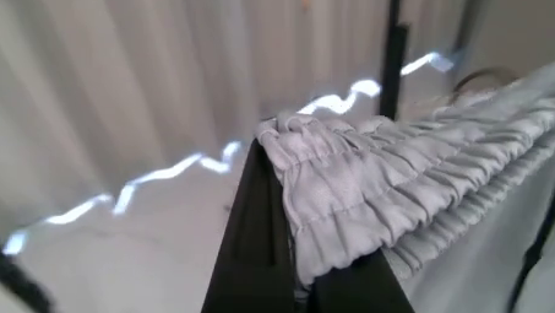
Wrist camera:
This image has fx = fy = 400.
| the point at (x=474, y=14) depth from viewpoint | 1.59 metres |
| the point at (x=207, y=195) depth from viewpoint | 1.45 metres |
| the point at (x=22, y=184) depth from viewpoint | 1.26 metres |
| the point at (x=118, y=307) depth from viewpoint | 1.15 metres |
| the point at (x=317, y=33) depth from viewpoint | 1.54 metres |
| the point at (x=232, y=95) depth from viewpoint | 1.45 metres |
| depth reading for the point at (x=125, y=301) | 1.17 metres |
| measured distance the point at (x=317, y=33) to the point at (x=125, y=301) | 1.16 metres |
